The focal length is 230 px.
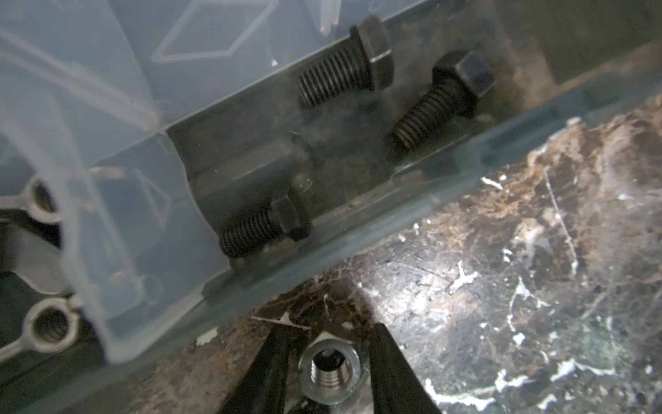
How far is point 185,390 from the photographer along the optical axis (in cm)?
9.7

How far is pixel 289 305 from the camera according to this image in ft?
0.32

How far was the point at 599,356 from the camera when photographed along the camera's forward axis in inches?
4.19

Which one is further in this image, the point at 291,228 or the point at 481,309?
the point at 481,309

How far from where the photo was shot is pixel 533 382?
0.344 feet

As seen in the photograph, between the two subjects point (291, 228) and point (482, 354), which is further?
point (482, 354)

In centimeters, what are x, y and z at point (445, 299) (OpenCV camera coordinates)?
(5.2, 3.8, 10.2)

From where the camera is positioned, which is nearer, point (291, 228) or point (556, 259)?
point (291, 228)

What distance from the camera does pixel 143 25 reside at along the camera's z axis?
0.09m

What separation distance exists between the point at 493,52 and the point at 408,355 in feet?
0.42

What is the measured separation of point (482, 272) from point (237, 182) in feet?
0.37

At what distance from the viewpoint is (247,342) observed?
9.8 cm

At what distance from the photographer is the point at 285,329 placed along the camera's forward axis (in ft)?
0.30

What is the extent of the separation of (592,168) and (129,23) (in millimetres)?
208

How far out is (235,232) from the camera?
0.08 metres

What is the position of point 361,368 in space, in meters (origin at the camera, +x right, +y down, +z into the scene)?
(0.013, 0.061, 0.093)

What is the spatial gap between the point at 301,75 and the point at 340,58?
0.048ft
